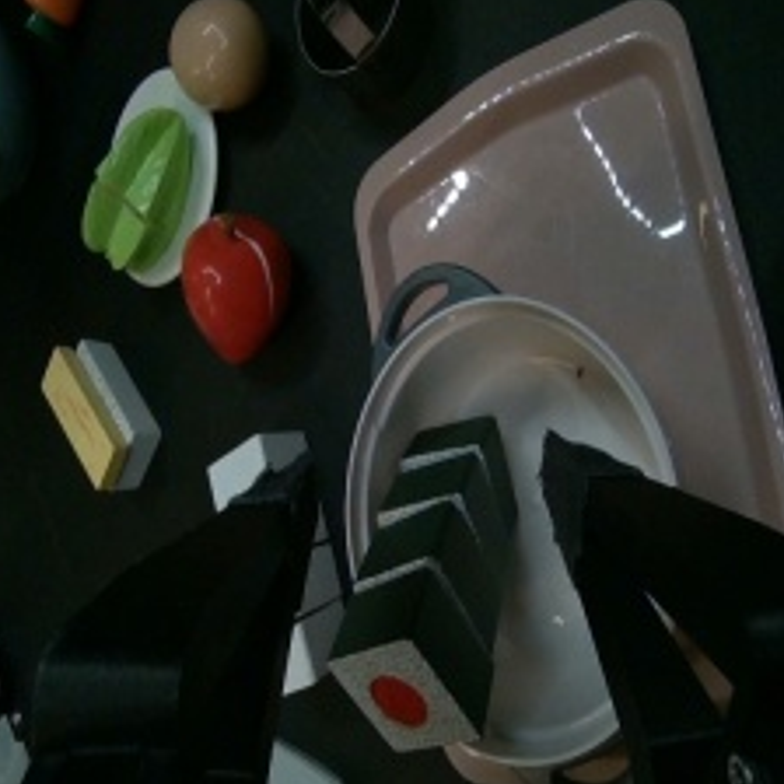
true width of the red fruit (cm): 5.2
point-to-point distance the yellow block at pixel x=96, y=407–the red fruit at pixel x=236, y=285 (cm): 13.6
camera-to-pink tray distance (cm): 22.4
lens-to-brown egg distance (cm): 28.4
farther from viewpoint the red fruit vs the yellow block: yellow block
